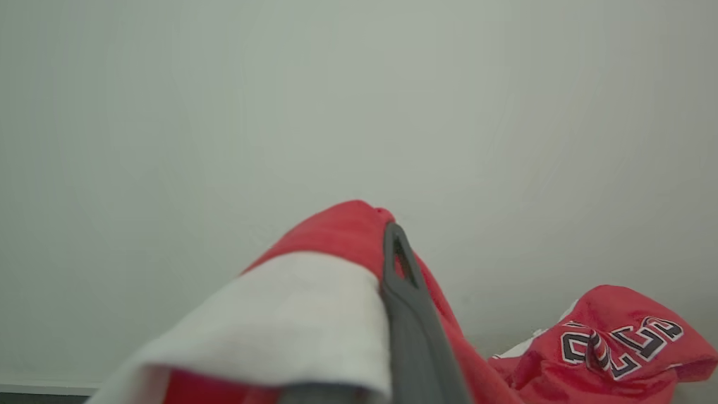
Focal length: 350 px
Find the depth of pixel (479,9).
The camera is 543 millimetres from pixel (479,9).
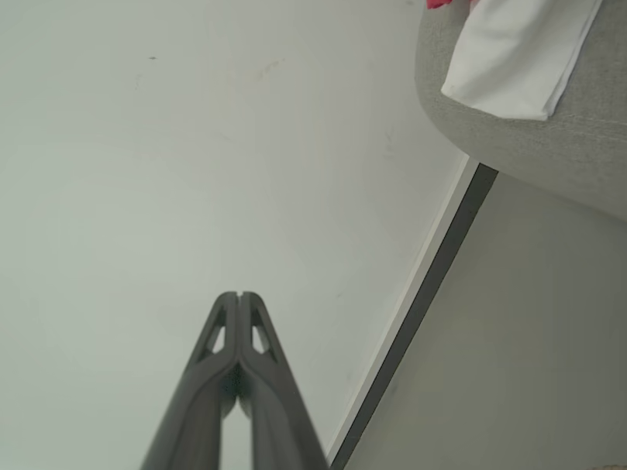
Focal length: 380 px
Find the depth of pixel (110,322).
The camera is 650 millimetres from pixel (110,322).
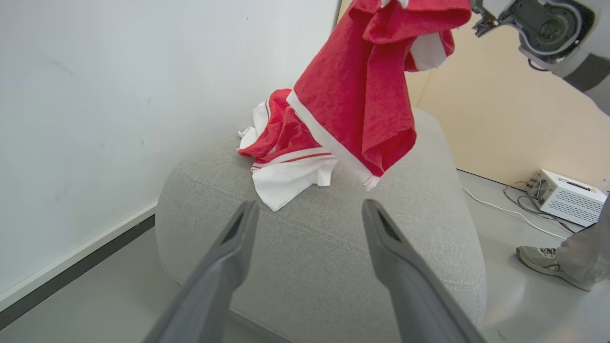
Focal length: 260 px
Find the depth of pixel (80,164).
The camera is 486 millimetres from pixel (80,164).
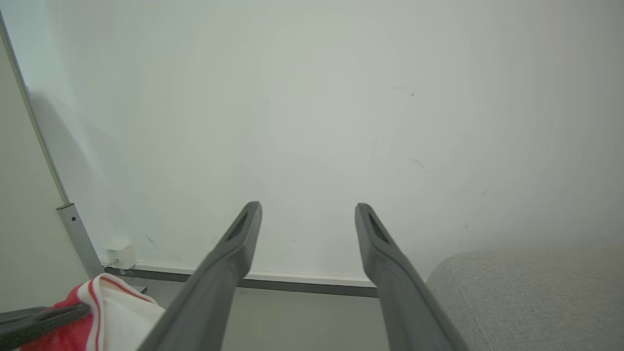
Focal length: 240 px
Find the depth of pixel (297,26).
The camera is 521 millimetres from pixel (297,26).
